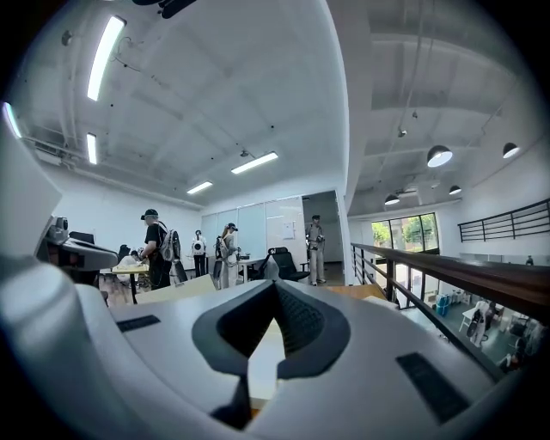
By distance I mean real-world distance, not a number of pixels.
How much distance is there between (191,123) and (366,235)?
22.641ft

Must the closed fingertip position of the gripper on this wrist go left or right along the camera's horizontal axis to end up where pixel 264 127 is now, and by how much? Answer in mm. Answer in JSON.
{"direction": "left", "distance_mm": 259}

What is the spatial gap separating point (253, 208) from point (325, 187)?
2092mm

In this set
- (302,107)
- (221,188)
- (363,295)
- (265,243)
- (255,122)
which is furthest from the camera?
(221,188)

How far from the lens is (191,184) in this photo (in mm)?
4430

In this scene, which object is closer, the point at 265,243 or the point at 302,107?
the point at 302,107

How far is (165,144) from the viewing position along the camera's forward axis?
2560 millimetres

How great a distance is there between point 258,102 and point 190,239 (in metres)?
4.925

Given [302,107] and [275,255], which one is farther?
[275,255]

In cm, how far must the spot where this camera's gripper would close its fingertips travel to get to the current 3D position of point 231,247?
266.3

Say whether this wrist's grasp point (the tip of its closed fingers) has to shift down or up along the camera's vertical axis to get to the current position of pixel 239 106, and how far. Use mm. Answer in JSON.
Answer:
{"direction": "up", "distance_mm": 2165}

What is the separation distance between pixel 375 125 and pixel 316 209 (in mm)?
3862

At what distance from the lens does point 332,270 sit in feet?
13.960

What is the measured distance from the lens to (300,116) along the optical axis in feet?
7.489

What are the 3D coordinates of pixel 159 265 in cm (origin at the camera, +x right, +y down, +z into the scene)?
(-149.6, 64.4, 126.4)

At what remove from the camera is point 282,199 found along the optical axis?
11.452 feet

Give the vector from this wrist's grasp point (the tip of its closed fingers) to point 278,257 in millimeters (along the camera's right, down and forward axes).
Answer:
(50, 902, 2784)

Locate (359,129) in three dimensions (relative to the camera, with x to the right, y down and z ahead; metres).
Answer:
(0.818, -0.849, 0.999)

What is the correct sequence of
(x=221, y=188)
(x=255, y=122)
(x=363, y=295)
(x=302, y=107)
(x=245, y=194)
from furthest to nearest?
(x=221, y=188), (x=245, y=194), (x=255, y=122), (x=302, y=107), (x=363, y=295)

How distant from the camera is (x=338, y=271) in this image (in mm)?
4053

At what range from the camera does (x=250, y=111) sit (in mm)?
2143

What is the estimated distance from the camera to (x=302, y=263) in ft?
8.925

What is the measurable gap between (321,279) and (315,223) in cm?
151.2

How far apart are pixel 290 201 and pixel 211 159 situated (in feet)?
8.705

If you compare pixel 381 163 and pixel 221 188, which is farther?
pixel 221 188

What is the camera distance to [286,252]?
3098mm

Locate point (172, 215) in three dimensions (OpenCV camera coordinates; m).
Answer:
(-3.871, -0.022, 4.073)
